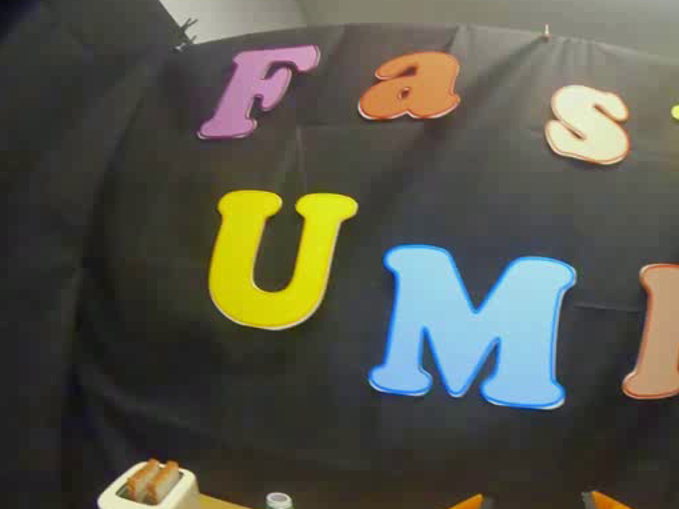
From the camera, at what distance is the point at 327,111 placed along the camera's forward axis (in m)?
0.820

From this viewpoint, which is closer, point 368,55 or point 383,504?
point 383,504

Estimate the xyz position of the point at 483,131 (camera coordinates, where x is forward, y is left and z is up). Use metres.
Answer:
(0.733, -0.235, 0.260)

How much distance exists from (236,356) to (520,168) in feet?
2.060

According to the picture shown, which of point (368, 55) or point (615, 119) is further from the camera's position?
point (368, 55)

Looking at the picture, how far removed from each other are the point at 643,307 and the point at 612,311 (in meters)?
0.060

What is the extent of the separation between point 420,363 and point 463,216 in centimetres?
28.8

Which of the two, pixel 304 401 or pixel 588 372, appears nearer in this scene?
pixel 588 372

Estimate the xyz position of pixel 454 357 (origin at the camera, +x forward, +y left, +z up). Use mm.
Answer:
(673, -182, -192)

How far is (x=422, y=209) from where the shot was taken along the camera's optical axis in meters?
0.732

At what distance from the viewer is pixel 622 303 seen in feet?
2.023

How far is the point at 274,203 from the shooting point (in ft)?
2.636

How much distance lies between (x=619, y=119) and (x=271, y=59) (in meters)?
0.745

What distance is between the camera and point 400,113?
77.8cm

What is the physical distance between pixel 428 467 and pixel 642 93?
0.921 metres

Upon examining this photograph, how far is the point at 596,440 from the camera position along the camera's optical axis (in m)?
0.591

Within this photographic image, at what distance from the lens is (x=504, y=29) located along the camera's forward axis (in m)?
0.774

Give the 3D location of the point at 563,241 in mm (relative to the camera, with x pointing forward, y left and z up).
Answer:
(662, -368, 32)

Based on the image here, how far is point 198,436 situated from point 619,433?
0.810 metres

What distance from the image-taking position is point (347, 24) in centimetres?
86.5

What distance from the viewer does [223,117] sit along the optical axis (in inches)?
34.93
